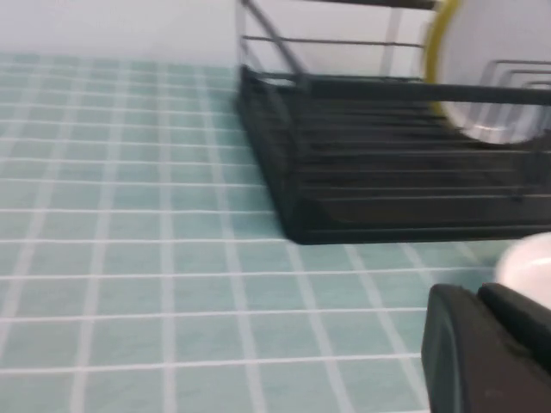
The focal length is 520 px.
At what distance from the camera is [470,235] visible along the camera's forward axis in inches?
17.74

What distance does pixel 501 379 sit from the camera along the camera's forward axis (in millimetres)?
75

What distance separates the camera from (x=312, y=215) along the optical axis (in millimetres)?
429

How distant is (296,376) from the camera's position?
31.0 cm

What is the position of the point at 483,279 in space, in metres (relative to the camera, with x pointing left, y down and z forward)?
(-0.163, 0.050, 0.401)

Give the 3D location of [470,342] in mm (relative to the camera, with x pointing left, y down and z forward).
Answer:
(-33, 21, 86)

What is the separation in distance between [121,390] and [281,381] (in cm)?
9.1

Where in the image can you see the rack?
(379, 172)

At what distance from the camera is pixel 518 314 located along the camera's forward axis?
9.6 cm

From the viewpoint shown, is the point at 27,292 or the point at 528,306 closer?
the point at 528,306

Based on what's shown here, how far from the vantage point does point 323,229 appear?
0.43 meters

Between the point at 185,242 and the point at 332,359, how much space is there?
0.15 meters

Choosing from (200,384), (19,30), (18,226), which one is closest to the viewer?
(200,384)

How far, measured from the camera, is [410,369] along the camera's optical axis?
319 mm

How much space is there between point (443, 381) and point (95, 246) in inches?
14.35

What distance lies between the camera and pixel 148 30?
2.282 ft

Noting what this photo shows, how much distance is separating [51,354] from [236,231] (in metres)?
0.17

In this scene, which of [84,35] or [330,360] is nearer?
[330,360]
